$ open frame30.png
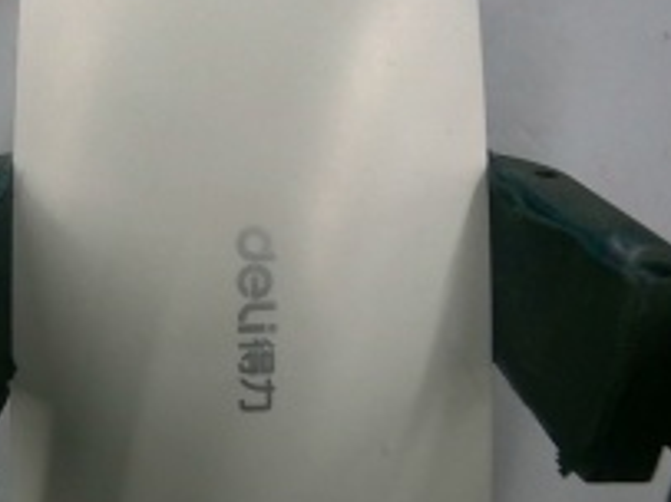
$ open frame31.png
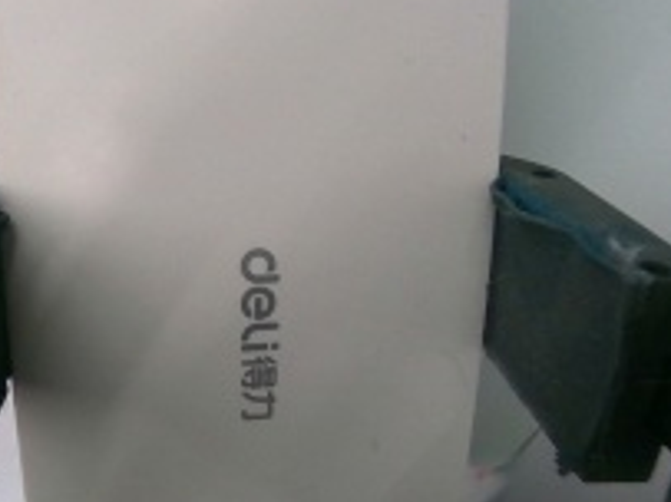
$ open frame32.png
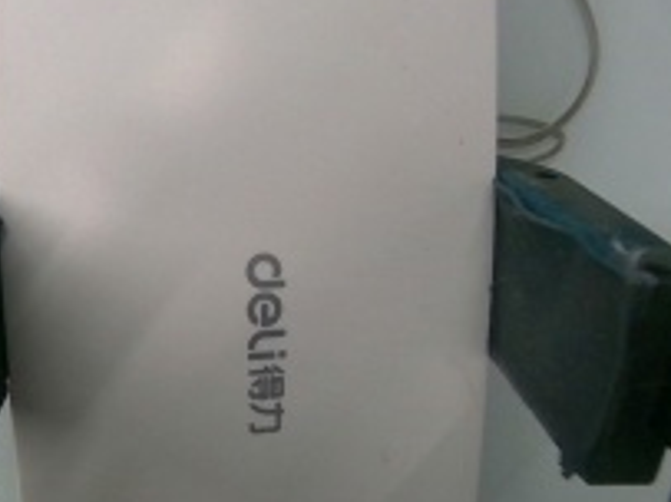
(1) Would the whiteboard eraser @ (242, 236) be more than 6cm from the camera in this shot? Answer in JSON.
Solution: {"answer": true}
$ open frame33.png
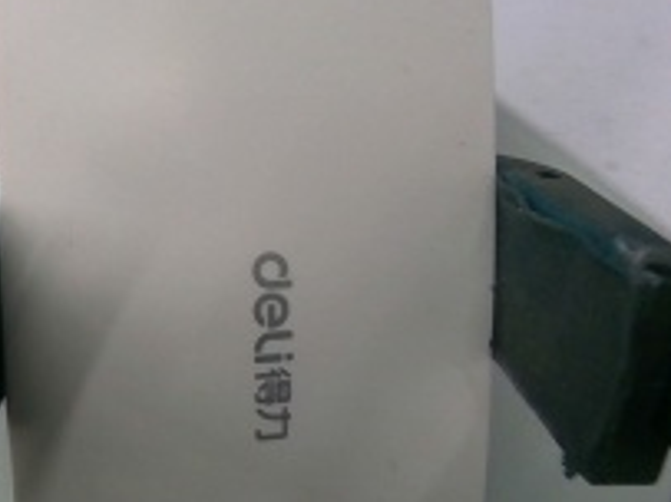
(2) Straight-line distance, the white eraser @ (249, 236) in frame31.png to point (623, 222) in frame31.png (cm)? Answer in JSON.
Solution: {"answer_cm": 4.5}
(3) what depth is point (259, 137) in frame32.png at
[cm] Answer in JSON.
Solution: {"answer_cm": 9.8}
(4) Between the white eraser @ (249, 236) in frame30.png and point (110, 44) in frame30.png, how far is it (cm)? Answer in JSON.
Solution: {"answer_cm": 3.3}
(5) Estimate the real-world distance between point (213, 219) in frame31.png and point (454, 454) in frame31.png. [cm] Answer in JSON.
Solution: {"answer_cm": 5.1}
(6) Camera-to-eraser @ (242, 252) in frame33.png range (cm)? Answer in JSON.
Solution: {"answer_cm": 9.7}
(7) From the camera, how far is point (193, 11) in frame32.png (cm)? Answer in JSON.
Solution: {"answer_cm": 9.4}
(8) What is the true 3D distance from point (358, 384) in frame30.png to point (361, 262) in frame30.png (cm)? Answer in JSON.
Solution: {"answer_cm": 1.7}
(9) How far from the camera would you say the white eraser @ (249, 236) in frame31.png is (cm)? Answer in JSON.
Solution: {"answer_cm": 9.8}
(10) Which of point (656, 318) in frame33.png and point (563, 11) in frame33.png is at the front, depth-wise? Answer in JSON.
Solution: {"answer": "point (656, 318) in frame33.png"}
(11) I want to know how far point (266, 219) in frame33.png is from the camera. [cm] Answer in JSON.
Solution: {"answer_cm": 9.7}
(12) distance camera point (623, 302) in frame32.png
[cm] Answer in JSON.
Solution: {"answer_cm": 8.1}
